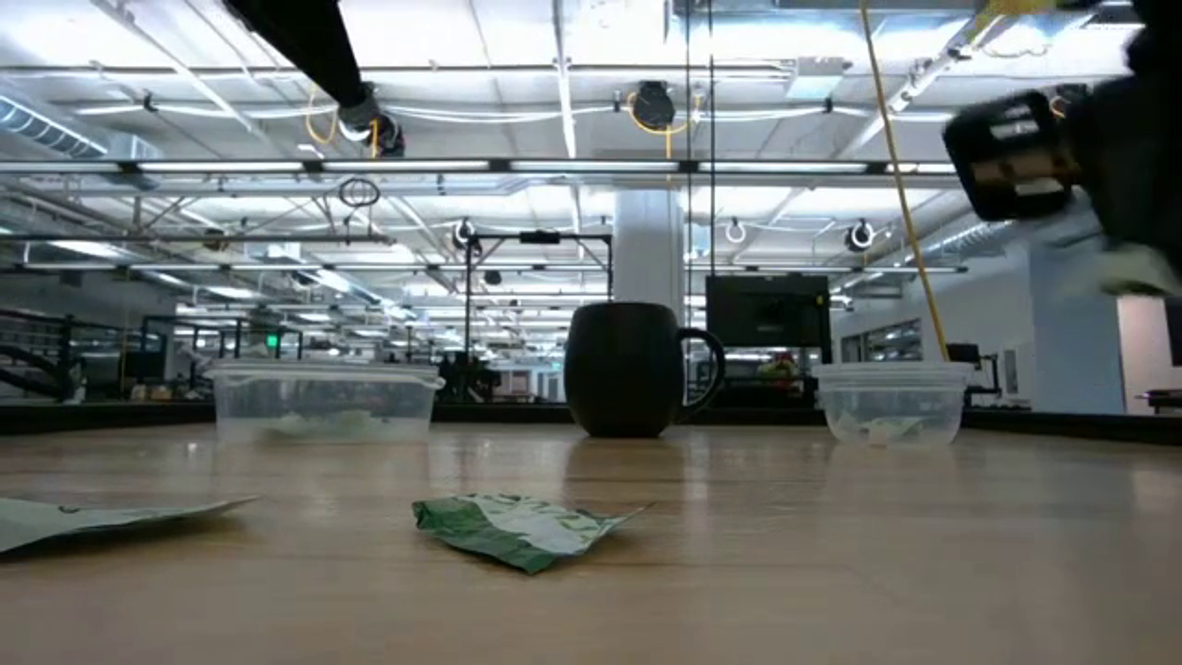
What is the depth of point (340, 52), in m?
0.24
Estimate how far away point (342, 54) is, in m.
0.24
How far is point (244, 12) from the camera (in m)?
0.27
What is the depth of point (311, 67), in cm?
26.5
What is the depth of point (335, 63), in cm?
23.8
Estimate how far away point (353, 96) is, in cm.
26.9
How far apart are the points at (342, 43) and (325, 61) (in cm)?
1.0
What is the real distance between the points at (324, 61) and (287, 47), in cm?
4.4
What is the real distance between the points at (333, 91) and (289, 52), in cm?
2.4
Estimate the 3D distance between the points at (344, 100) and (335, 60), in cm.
3.3
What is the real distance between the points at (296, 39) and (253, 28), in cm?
11.5
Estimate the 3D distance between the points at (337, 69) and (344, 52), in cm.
0.7
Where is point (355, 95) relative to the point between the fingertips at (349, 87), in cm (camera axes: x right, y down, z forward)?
-0.3, -0.2, 1.3
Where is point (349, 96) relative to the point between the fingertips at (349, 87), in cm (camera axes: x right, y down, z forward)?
-0.5, -0.1, 1.2
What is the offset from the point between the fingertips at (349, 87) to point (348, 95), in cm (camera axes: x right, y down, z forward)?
-0.6, -0.2, 1.2
